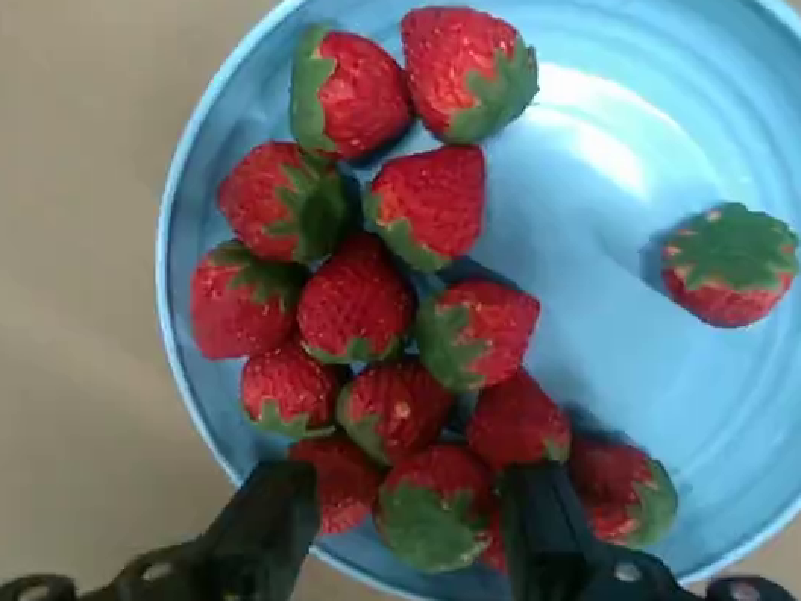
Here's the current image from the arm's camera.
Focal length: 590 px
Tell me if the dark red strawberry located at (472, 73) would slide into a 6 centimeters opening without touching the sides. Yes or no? Yes
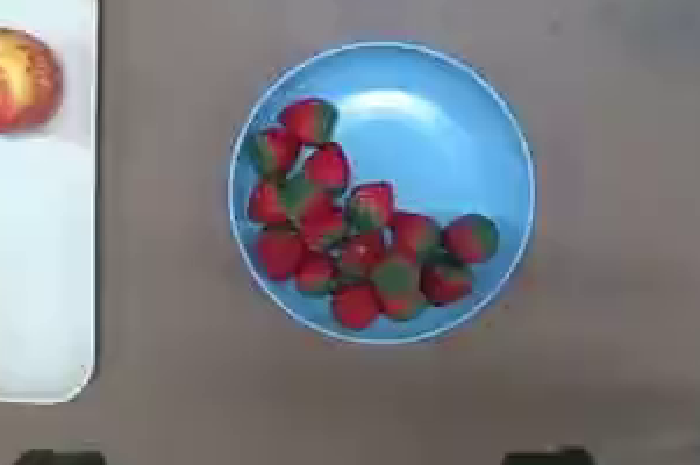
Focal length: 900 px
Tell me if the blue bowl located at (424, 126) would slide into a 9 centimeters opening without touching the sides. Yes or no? No
